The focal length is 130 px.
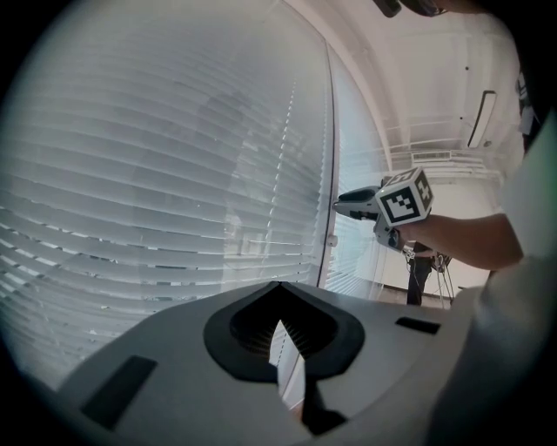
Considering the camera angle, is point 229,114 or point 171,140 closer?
point 171,140

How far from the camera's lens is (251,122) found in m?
0.189

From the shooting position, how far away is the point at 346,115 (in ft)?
1.451

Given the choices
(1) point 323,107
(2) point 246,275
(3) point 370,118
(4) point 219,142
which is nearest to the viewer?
(4) point 219,142

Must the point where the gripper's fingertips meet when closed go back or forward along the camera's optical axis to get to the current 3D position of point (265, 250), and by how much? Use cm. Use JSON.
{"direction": "forward", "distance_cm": 10.8}

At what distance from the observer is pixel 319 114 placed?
313 mm

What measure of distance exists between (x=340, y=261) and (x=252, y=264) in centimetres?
32.9

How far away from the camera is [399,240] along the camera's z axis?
0.216 metres

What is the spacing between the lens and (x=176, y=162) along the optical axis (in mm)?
126

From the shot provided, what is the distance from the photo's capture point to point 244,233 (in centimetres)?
19.3

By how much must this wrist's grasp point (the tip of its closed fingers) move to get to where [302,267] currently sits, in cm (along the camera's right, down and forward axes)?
(4.3, 4.8, 16.9)

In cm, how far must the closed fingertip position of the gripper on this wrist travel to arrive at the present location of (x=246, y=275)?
10.9

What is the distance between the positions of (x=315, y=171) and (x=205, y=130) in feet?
0.796

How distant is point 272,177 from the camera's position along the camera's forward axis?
22.4 cm

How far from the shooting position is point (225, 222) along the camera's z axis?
0.174 metres

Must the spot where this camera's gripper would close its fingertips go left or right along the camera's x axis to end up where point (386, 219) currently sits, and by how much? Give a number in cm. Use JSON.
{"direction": "right", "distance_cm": 17.8}

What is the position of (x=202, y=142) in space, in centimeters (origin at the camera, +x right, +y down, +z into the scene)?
(-10.3, -10.7, 14.5)

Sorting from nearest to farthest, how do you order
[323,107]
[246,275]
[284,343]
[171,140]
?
[171,140] → [246,275] → [284,343] → [323,107]

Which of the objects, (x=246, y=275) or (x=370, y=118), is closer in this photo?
(x=246, y=275)

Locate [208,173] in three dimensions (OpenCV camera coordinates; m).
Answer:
(-0.093, -0.064, 0.156)

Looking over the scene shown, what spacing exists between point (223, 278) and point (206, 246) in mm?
53

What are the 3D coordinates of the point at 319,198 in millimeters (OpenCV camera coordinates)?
(99, -58, 310)

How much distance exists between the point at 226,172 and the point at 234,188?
26 mm

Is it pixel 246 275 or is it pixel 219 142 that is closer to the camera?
pixel 219 142

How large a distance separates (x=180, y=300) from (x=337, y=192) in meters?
0.401

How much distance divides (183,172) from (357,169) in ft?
1.951

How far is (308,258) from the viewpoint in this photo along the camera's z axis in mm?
290
